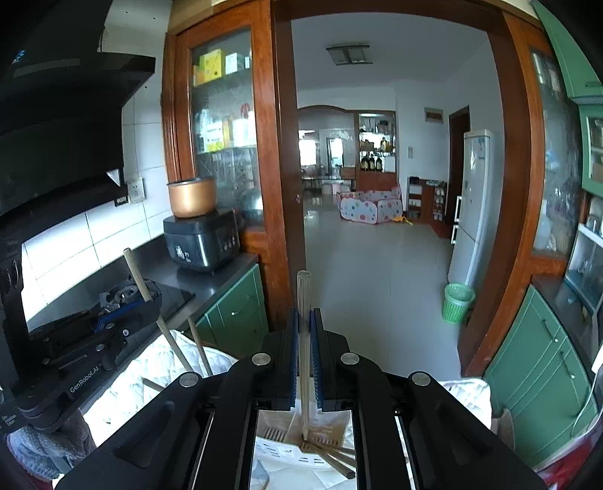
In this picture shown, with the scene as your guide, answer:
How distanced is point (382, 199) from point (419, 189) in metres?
0.730

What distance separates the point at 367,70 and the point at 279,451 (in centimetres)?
434.4

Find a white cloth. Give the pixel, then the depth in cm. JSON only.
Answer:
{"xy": [158, 369], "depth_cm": 42.3}

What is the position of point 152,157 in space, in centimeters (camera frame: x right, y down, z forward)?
(-75.6, -50.7, 93.2)

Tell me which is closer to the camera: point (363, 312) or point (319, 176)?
point (363, 312)

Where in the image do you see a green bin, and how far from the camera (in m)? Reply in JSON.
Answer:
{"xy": [458, 302], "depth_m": 1.408}

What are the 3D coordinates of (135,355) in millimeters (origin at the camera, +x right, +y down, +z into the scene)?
(-457, 273, 479)

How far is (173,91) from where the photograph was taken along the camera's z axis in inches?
33.25

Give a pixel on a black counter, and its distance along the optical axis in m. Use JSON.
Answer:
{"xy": [211, 279], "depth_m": 0.859}

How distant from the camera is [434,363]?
121.5 centimetres

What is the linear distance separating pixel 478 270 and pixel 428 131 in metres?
3.003

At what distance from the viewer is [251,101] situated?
835mm

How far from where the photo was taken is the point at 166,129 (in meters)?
0.939

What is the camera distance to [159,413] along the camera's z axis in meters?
0.048

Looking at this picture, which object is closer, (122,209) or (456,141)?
(122,209)

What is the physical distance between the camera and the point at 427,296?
186.6 centimetres

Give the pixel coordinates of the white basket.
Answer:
(302, 458)

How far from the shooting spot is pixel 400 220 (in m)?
3.776

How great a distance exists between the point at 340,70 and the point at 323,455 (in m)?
4.347

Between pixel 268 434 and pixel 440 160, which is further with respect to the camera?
pixel 440 160

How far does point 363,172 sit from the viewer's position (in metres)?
4.378
